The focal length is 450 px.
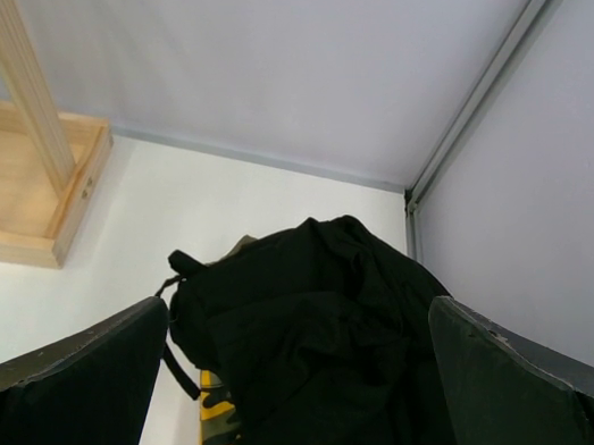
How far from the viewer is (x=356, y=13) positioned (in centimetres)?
59.0

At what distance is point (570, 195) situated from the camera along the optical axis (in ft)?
1.45

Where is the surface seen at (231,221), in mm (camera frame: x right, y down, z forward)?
(-101, 0, 689)

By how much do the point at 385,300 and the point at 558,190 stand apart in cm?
25.4

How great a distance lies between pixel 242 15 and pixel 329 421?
528mm

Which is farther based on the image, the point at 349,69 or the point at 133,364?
the point at 349,69

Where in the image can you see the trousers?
(320, 345)

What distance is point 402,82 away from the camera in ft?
2.18

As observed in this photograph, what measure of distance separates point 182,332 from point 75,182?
0.37 m

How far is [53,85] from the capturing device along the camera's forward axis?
2.373 ft

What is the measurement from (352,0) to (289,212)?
1.034ft

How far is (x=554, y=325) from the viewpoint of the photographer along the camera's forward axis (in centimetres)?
43.0

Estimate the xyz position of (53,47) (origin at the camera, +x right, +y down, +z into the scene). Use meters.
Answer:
(-0.356, -0.257, 0.669)

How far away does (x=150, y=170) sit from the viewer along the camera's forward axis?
718 mm

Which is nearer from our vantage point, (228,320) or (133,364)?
(133,364)

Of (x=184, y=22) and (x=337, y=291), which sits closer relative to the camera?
(x=337, y=291)

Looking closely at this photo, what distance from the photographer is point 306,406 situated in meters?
0.29

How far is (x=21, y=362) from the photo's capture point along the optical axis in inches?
3.51
